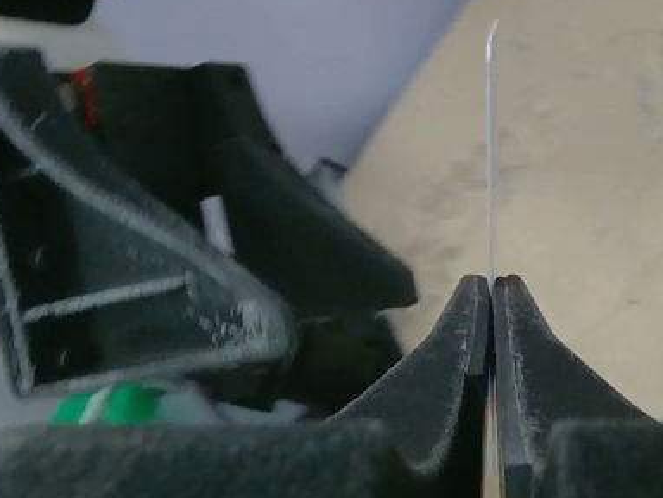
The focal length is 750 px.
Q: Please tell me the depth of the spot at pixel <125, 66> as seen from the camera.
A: 275mm, roughly.
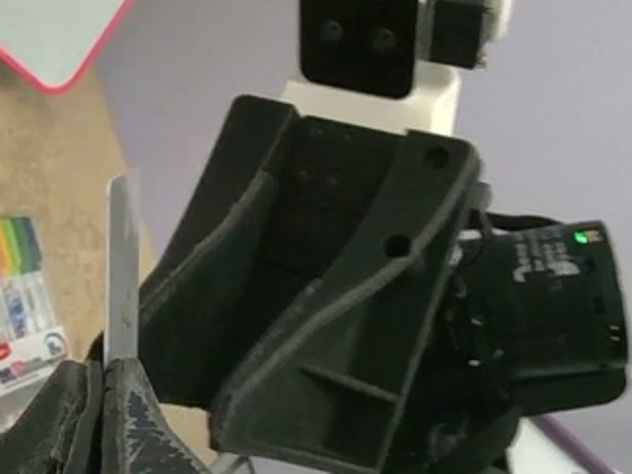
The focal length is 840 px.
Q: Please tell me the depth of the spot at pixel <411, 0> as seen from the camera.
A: 268mm, roughly.
